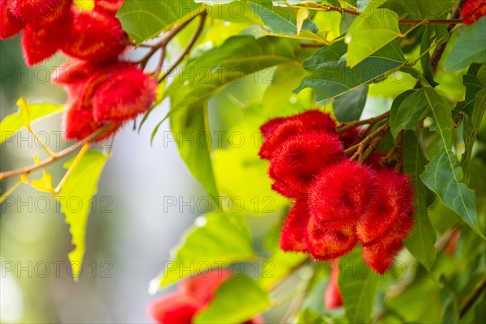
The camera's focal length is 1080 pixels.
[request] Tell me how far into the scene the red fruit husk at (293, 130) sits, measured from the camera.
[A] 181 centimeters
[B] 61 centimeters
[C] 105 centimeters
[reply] [B]
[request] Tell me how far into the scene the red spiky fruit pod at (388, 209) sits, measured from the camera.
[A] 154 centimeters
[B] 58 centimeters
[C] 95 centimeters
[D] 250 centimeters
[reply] [B]
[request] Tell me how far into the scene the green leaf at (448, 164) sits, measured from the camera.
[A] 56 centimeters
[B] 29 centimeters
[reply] [A]
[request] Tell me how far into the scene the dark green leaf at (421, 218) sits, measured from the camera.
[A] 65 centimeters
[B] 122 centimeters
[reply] [A]
